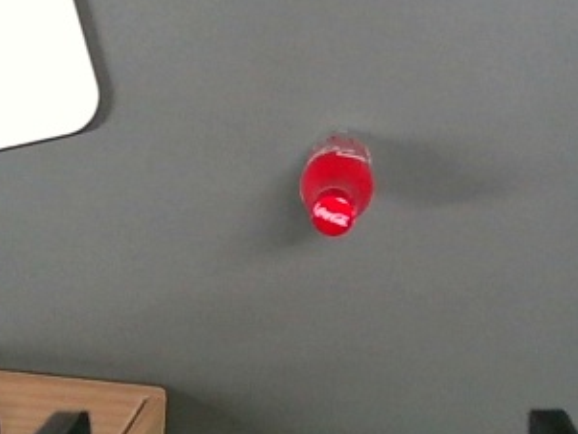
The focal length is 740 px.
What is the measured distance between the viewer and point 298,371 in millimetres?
680

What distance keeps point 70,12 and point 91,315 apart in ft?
0.866

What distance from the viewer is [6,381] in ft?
2.243

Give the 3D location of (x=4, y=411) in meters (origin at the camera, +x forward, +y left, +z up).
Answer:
(0.638, 0.232, -0.160)

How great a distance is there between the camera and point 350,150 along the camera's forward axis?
57.2cm

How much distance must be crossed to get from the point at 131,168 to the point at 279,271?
0.155 metres

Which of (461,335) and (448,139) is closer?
(448,139)

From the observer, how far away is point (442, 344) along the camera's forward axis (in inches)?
26.19

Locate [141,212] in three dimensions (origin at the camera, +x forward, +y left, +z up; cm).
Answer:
(65.1, 12.6, 0.5)

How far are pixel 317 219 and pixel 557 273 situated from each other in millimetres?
274

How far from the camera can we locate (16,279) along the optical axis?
2.212 feet

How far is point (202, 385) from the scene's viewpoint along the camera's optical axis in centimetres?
68.9

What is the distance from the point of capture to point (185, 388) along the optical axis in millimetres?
692

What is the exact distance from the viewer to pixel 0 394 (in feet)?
2.175

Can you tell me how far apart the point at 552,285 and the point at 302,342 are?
228 millimetres

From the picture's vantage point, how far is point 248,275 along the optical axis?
0.660 meters

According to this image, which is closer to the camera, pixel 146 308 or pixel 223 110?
pixel 223 110

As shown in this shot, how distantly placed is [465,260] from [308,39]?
0.235 m

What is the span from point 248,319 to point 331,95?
8.38 inches

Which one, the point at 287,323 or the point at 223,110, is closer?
the point at 223,110

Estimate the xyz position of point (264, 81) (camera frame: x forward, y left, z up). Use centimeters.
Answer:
(61.5, 2.0, 11.3)
